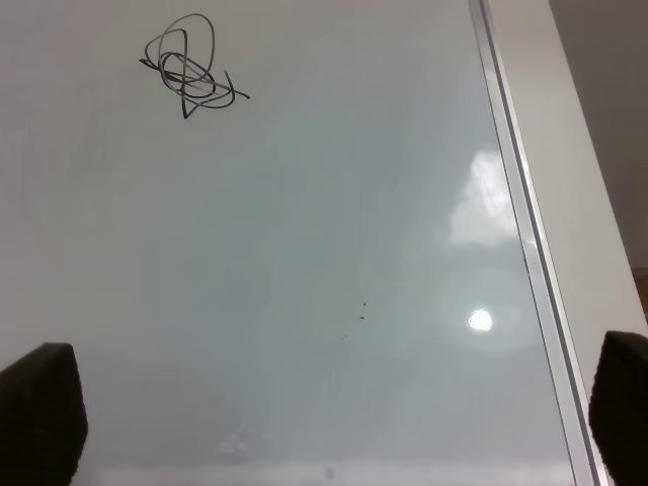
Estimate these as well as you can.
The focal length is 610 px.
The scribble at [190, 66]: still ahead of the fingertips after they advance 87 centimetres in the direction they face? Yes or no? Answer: No.
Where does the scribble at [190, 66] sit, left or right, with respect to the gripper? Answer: Left.
